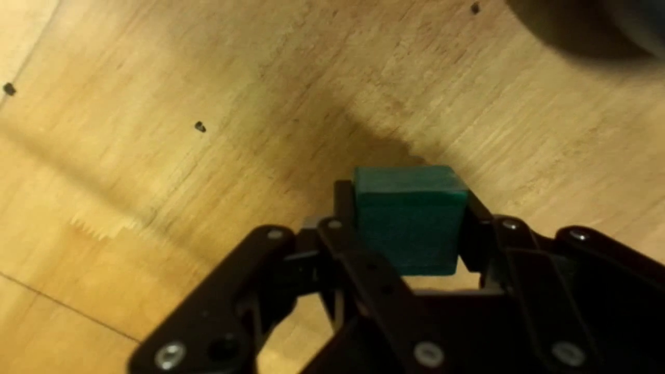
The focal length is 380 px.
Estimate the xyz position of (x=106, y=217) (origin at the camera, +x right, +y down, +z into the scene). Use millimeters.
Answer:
(-125, 16, 209)

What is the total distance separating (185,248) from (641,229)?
269 mm

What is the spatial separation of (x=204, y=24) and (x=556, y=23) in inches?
6.67

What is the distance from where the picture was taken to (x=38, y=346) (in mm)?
234

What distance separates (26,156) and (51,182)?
0.017 meters

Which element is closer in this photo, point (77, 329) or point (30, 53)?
point (30, 53)

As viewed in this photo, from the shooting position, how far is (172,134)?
196mm

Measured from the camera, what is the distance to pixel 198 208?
210mm

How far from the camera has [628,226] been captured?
0.227m

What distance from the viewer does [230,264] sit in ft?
0.335

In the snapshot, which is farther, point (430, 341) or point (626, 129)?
point (626, 129)

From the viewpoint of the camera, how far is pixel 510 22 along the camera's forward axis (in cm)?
18.5

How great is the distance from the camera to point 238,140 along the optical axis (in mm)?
198

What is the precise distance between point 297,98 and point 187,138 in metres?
0.061

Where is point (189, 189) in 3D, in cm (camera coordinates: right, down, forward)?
(-7.8, 0.0, 20.6)

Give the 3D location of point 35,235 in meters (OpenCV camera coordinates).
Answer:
(-0.166, 0.026, 0.211)

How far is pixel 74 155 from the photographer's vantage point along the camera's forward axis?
0.197 metres

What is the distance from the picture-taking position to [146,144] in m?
0.197

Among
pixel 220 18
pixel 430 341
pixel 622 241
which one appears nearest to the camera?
pixel 430 341

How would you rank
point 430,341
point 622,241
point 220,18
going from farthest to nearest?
point 622,241, point 220,18, point 430,341

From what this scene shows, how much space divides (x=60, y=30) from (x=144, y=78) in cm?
4.0

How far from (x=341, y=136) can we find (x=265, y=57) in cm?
5.4
